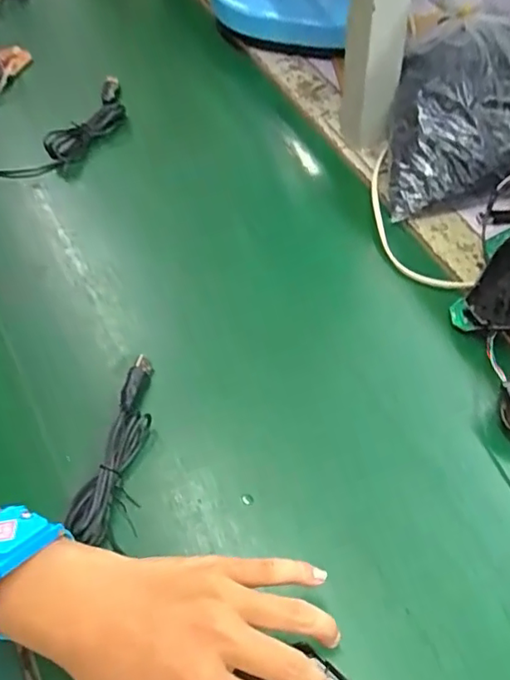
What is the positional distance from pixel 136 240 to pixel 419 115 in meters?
0.308

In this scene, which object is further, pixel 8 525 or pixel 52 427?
pixel 52 427

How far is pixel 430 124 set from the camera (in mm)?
526

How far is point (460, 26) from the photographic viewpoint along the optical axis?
1.901ft

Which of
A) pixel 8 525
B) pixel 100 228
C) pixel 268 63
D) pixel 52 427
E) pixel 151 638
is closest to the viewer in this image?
pixel 151 638

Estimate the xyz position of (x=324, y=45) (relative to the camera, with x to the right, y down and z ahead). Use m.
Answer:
(0.085, -0.312, 0.707)

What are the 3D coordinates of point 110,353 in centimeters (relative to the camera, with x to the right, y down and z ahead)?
(-11.1, 1.7, 45.7)

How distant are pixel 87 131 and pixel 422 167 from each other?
33.2 cm

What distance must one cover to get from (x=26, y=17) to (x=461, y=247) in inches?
23.51

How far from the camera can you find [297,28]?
0.711 m

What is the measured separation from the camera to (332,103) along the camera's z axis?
25.56 inches

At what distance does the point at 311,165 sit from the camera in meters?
0.626

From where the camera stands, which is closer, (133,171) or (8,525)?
(8,525)

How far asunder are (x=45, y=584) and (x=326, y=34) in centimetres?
65.0

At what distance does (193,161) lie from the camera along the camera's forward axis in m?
0.664

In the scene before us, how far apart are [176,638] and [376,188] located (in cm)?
44.5

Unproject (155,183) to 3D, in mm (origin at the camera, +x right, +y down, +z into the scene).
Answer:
(-98, -151, 653)

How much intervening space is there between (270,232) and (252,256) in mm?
33

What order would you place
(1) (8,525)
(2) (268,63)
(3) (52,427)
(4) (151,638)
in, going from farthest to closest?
(2) (268,63) → (3) (52,427) → (1) (8,525) → (4) (151,638)

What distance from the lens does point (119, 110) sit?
0.644m

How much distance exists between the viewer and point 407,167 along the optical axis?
20.86 inches

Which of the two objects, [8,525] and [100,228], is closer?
[8,525]

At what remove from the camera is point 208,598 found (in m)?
0.248
